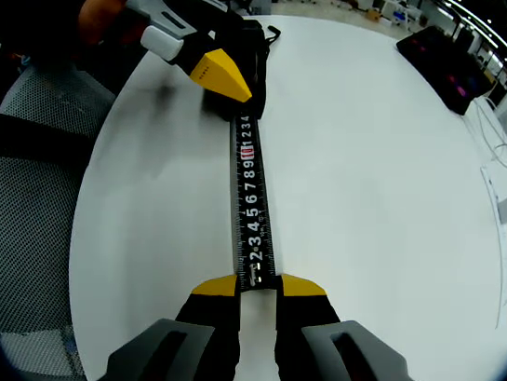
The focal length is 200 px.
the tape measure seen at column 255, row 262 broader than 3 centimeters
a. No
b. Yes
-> a
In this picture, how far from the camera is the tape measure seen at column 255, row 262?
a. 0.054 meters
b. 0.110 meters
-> b
